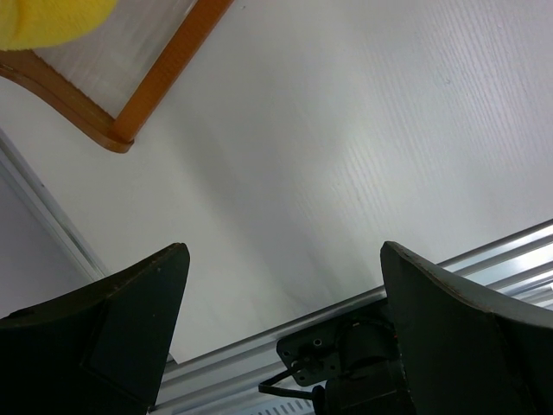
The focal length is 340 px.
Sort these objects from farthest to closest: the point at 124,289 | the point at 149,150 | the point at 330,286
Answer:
the point at 330,286, the point at 149,150, the point at 124,289

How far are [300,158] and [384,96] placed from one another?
94 millimetres

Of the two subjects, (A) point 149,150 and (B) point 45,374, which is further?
(A) point 149,150

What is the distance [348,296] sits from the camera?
0.371 m

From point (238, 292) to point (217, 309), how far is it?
3.6 cm

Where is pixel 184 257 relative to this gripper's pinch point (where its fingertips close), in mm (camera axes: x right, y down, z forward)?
(-42, 2, -5)

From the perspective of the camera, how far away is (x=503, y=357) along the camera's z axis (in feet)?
0.211

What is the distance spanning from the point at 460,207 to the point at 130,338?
1.059 feet

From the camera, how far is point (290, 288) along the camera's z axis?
373 millimetres

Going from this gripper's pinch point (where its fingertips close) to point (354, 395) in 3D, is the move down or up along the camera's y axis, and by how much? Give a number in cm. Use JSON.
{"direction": "down", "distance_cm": 12.8}

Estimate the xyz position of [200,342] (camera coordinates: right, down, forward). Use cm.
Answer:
(-9.7, 16.3, 40.6)

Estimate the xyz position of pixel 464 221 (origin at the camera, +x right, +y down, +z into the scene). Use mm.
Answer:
(183, 14, 334)

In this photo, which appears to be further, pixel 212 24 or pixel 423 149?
pixel 423 149

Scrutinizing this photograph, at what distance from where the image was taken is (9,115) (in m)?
0.327

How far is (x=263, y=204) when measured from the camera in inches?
13.43

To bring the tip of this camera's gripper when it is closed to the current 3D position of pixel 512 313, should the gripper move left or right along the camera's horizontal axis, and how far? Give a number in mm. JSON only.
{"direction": "right", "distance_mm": 48}

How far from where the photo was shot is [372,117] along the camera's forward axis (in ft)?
1.004

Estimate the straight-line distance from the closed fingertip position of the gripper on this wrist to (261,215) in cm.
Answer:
19.8

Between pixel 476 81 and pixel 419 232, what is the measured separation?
14.6 centimetres

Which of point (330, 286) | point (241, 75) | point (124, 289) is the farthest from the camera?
point (330, 286)

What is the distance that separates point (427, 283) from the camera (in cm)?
9.9

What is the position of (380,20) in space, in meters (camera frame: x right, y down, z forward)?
(0.083, -0.157, 0.279)

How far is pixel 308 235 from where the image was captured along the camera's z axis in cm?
35.0

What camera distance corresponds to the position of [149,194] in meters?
0.345

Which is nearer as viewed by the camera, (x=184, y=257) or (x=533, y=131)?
(x=184, y=257)

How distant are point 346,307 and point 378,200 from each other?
0.129 meters

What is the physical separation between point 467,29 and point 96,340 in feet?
1.092
